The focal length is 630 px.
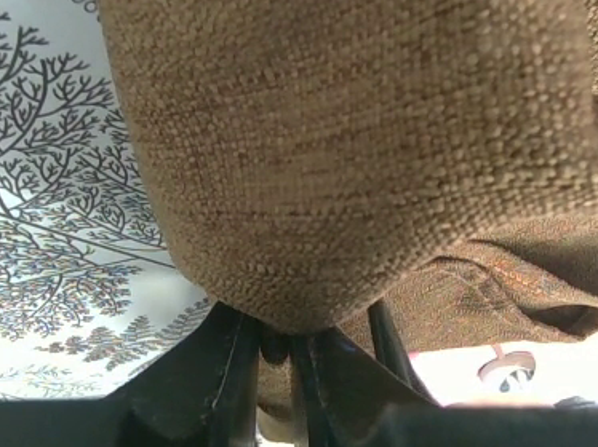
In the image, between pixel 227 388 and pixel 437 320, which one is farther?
pixel 437 320

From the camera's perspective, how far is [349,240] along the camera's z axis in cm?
9.4

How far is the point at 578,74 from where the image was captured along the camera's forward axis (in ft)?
0.246

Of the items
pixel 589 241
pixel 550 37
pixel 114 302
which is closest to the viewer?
pixel 550 37

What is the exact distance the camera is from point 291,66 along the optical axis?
8.4 cm

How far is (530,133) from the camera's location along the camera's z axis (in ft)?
0.252

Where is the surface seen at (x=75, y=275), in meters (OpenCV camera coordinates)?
(-0.051, 0.012, 0.143)

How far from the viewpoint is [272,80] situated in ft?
0.280

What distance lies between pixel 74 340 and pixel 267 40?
0.128m

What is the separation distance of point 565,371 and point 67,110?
0.354 meters

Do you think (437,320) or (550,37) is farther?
(437,320)

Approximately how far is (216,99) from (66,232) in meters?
0.055

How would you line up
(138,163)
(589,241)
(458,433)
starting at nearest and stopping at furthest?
(458,433) → (138,163) → (589,241)

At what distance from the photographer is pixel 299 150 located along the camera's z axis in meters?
0.090

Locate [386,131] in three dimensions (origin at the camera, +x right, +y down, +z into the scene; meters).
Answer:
(0.012, -0.012, 0.084)

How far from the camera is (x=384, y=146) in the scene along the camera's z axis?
0.278 feet

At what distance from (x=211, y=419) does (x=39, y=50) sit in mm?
53

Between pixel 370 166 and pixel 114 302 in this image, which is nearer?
pixel 370 166

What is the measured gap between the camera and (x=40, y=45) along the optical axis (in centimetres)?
8.2

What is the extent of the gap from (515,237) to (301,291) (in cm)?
11.6

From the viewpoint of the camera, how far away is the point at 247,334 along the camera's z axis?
0.110 m

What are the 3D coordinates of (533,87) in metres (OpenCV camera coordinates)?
(0.028, -0.016, 0.075)
